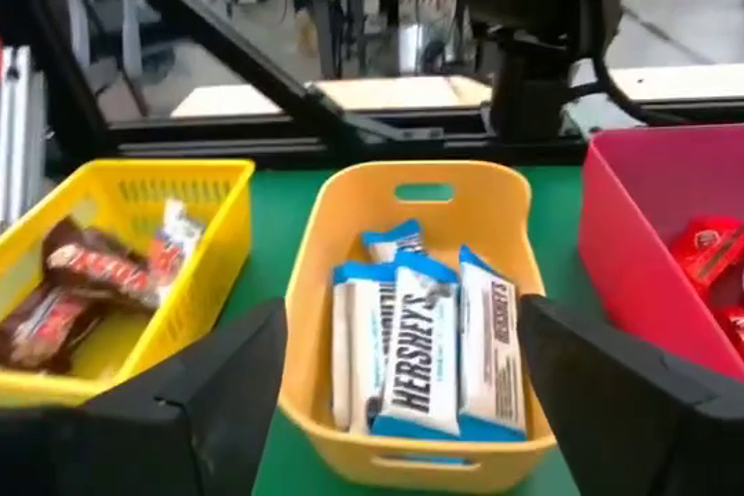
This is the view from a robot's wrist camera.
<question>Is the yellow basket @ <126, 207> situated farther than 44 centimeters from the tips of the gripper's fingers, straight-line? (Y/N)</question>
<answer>N.</answer>
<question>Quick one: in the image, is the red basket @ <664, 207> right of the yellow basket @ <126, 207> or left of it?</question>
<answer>right</answer>
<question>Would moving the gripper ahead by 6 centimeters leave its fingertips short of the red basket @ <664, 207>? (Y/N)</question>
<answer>Y.</answer>
